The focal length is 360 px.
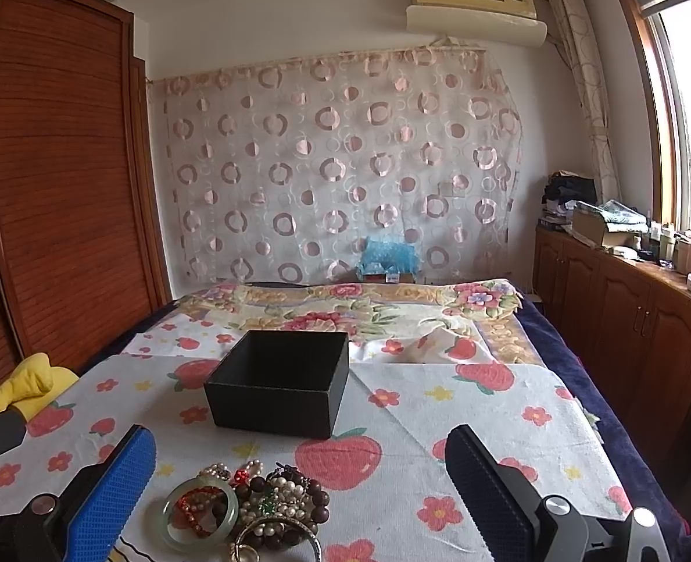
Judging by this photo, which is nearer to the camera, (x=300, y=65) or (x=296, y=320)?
(x=296, y=320)

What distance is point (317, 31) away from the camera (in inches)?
74.44

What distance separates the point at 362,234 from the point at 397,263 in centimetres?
28.1

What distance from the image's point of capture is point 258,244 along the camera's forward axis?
229.0 centimetres

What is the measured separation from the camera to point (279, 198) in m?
2.192

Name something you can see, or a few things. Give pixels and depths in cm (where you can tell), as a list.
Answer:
- bed (404,461): 29.0 cm
- bangle (201,514)
- box (279,386)

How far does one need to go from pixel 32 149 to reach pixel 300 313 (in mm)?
1142

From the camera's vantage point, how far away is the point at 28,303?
71.0cm

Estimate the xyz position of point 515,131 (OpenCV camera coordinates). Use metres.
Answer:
(1.086, -0.961, 1.943)

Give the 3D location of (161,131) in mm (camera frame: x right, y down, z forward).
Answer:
(-1218, -1083, 2089)

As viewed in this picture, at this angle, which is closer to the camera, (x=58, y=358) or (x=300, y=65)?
(x=58, y=358)

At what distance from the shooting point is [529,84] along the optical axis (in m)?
1.849

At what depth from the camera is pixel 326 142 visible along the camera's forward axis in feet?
6.844

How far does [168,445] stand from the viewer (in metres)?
0.307

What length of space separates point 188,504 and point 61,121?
121.3 cm

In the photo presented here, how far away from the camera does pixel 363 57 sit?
1.913 m

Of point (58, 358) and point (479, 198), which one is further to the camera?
point (479, 198)

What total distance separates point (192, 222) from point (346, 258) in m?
1.071
